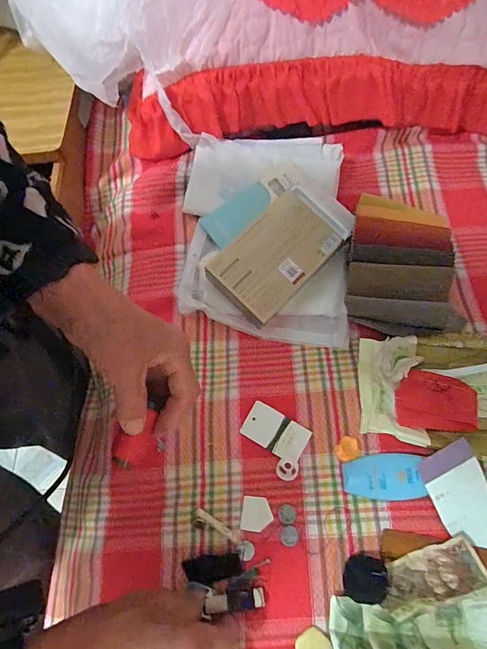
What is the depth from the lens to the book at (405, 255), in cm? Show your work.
Opposite edges: (392, 200), (392, 335)
Physical size across the line of sight ≈ 17.1 cm
Size in the image = 335 - 200 = 135 px
Focal length ≈ 390 px
Distance = focal length * physical size / size in the image = 390 * 17.1 / 135 = 49.4 cm
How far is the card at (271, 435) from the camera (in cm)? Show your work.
Opposite edges: (246, 415), (303, 450)
Physical size across the line of sight ≈ 7.5 cm
Size in the image = sqrt((303 - 246)^2 + (450 - 415)^2) = 67 px
Distance = focal length * physical size / size in the image = 390 * 7.5 / 67 = 43.7 cm
